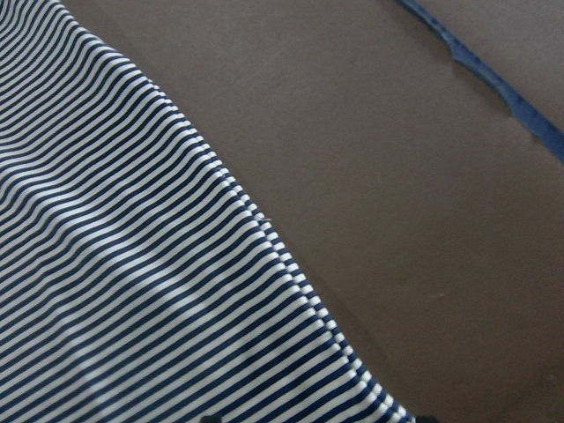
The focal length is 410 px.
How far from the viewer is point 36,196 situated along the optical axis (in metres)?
0.232

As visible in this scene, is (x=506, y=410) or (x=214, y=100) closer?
(x=506, y=410)

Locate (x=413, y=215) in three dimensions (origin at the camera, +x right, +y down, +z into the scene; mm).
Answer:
(63, 3, 196)

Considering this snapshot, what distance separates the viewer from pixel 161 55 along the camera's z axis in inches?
9.70

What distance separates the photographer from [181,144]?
221 millimetres

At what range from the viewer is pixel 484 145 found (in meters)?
0.199

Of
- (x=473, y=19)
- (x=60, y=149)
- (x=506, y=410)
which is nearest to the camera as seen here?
(x=506, y=410)

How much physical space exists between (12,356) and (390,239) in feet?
0.656

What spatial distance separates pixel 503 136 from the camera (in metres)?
0.198

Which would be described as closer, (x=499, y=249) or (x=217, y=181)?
(x=499, y=249)

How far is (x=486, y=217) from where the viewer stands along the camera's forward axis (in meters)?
0.190

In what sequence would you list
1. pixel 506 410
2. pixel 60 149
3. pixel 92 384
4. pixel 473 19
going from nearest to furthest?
pixel 506 410
pixel 92 384
pixel 473 19
pixel 60 149

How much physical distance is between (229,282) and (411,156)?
11.0 centimetres

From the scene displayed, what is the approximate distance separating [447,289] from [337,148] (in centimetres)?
8.6

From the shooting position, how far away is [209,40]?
0.797 feet

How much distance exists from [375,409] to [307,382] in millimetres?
30

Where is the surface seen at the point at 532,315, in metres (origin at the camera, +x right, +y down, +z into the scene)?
(0.109, 0.046, 0.177)

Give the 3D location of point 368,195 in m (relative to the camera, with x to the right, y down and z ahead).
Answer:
(0.043, -0.007, 0.203)

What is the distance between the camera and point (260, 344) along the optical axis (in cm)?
18.8

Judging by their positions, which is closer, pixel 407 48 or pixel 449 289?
pixel 449 289

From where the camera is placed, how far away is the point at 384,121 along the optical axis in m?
0.211

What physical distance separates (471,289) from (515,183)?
0.055 m

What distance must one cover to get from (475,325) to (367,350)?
0.049 metres
